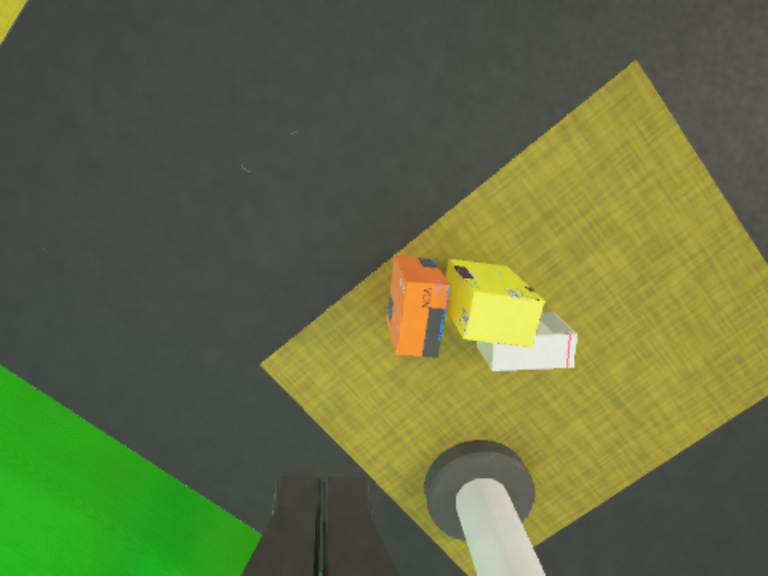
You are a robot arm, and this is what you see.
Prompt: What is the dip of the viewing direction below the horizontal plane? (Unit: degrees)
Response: about 71 deg

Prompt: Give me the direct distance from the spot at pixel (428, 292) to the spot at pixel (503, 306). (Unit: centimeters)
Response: about 4.7 cm

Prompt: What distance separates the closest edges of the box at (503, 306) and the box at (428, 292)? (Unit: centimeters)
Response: about 1.1 cm

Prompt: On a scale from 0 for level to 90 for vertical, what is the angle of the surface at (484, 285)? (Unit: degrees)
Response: about 89 deg

